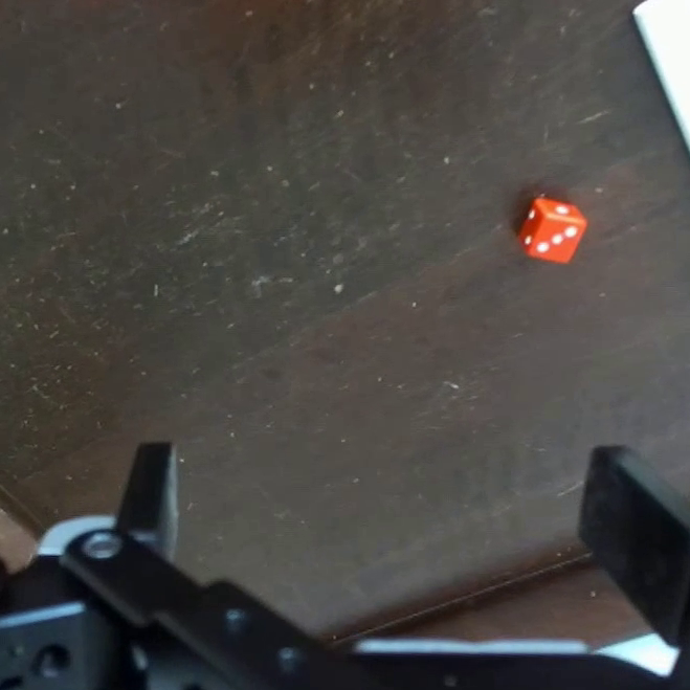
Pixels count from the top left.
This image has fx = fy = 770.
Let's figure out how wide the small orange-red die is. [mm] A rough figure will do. To fit around the small orange-red die, the fingers should spread 21 mm.
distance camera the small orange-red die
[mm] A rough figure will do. The camera is separated from the small orange-red die by 270 mm.
